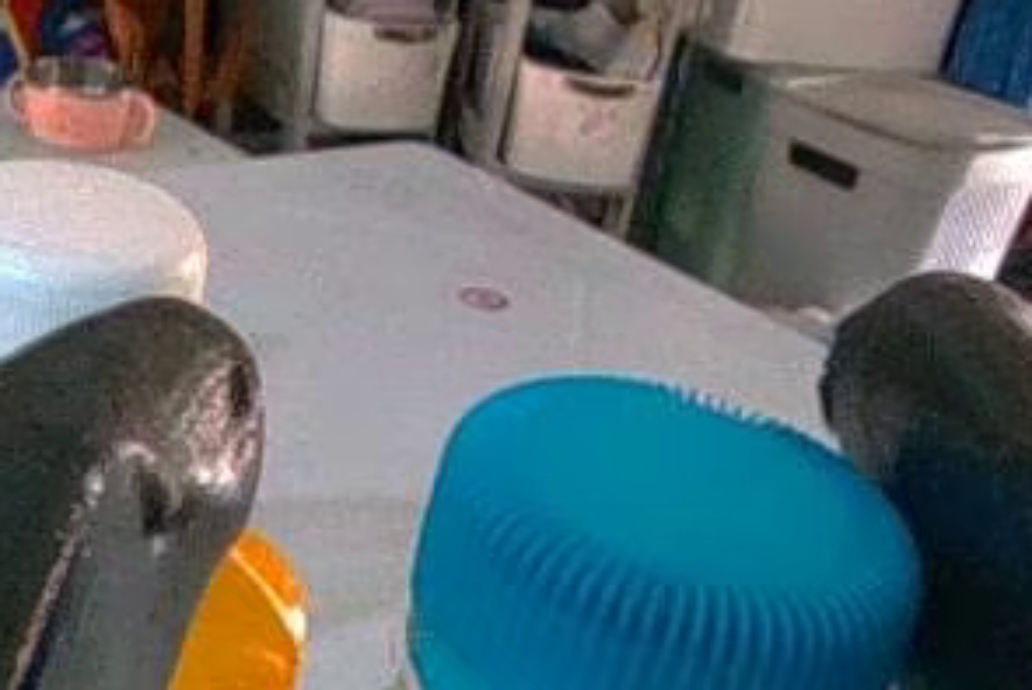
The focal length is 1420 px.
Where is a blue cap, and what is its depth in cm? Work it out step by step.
Pixel: (662, 593)
Opposite edges: (421, 536), (887, 686)
Apparent span = √((887 - 421)² + (686 - 536)²) = 490 px
Actual span ≈ 2.9 cm
Depth = focal length × actual span / apparent span = 1420 × 2.9 / 490 = 8.4 cm
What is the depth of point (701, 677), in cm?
7.6
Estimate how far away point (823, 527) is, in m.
0.08
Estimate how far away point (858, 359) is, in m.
0.10
